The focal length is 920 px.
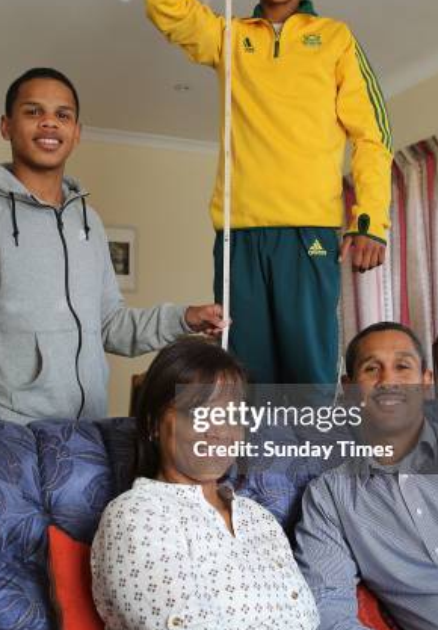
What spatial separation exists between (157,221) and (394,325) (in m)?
4.74

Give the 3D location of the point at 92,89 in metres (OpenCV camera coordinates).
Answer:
(-0.78, -1.40, 5.66)

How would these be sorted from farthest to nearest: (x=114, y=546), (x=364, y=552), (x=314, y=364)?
(x=314, y=364), (x=364, y=552), (x=114, y=546)

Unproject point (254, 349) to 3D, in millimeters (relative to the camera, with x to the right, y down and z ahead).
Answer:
(97, 95, 2519)

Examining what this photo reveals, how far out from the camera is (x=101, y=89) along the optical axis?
18.6 feet

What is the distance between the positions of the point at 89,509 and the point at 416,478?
26.0 inches

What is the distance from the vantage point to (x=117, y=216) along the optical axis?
6.51 m

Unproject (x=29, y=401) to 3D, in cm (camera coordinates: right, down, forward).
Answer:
(-41, 19, 201)

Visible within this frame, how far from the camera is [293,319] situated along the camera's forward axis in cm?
248

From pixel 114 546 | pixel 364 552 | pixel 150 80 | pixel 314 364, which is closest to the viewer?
pixel 114 546

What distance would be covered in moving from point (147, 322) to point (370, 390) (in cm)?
56

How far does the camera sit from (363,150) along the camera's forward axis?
101 inches

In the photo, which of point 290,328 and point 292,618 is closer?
point 292,618

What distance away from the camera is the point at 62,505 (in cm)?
173

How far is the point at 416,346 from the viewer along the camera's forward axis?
2053 millimetres

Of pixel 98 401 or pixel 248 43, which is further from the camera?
pixel 248 43

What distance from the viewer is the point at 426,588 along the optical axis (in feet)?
5.88

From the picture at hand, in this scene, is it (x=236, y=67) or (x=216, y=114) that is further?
(x=216, y=114)

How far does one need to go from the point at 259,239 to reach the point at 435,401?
0.69m

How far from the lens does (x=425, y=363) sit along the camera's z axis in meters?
2.07

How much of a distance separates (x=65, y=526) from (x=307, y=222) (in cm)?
115

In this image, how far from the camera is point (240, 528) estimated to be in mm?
1638

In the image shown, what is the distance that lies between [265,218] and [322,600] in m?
1.10
